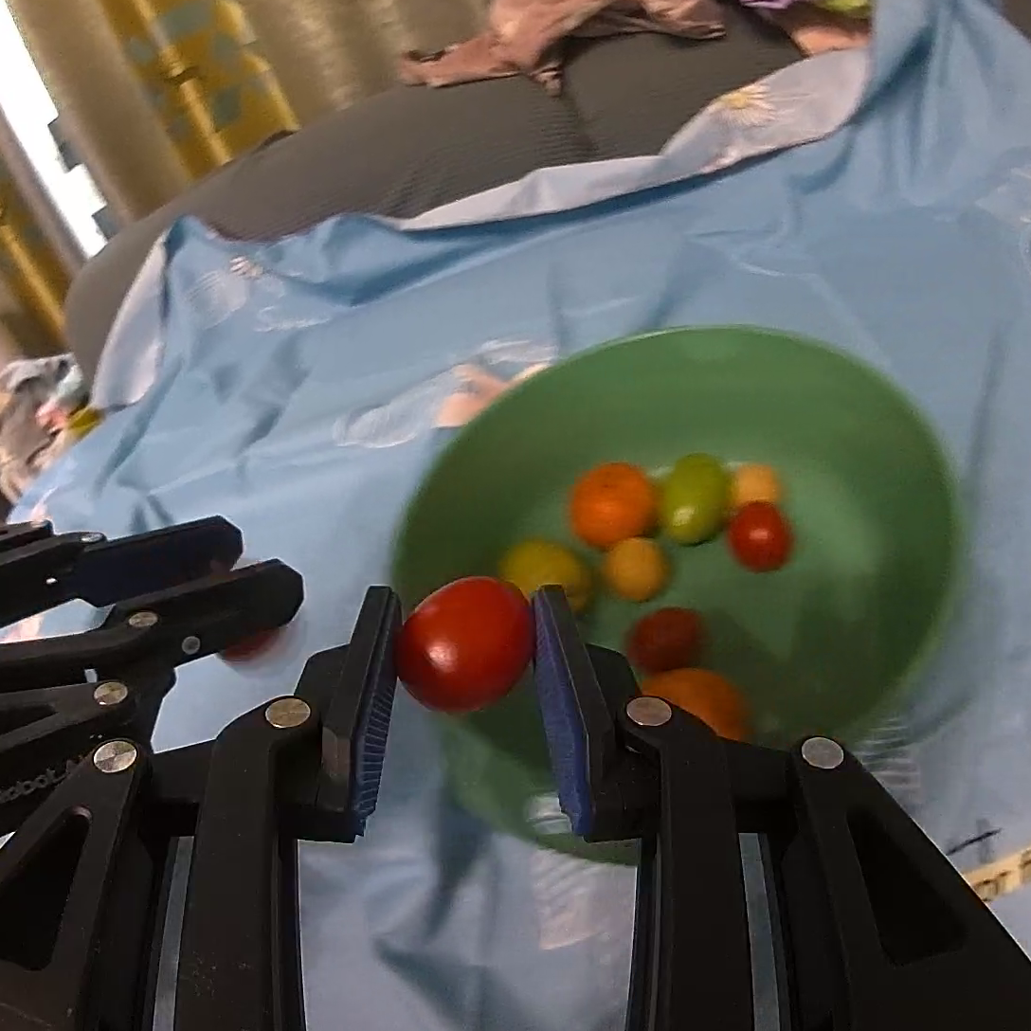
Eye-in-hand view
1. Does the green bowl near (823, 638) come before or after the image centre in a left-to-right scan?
after
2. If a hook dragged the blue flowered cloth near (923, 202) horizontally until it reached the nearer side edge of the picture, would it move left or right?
right
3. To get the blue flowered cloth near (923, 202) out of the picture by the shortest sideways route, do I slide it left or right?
right
